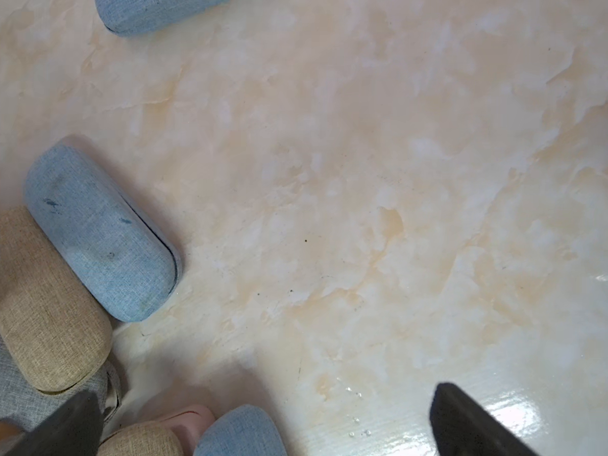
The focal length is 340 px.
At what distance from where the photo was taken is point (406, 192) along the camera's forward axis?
0.249m

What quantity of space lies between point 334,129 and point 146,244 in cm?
16.2

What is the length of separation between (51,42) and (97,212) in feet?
0.674

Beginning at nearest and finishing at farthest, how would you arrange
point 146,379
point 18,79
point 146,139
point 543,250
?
1. point 543,250
2. point 146,379
3. point 146,139
4. point 18,79

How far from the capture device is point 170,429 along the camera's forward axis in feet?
0.709

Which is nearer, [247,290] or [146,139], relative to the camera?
[247,290]

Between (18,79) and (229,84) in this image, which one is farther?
(18,79)

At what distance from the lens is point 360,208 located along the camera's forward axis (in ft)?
0.830

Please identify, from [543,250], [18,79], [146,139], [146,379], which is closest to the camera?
[543,250]

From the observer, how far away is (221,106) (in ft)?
0.918

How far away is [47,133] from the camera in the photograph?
1.014ft

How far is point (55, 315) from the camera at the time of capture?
23.3 cm

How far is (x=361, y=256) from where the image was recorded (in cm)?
24.9

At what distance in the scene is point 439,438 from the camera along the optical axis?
9.8 cm

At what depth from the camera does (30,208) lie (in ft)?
0.870

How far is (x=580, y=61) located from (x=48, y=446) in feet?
1.064

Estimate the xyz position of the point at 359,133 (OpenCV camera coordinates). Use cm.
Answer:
(3.9, -6.6, 25.9)

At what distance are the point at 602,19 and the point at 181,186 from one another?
0.314 meters

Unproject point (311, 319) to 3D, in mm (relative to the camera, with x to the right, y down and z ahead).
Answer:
(4, 61, 250)

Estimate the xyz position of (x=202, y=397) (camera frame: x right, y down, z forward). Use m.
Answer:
(-0.078, 0.120, 0.259)

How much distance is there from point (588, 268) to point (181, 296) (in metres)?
0.274

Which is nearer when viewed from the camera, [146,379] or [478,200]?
[478,200]

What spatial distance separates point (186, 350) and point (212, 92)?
0.650 feet
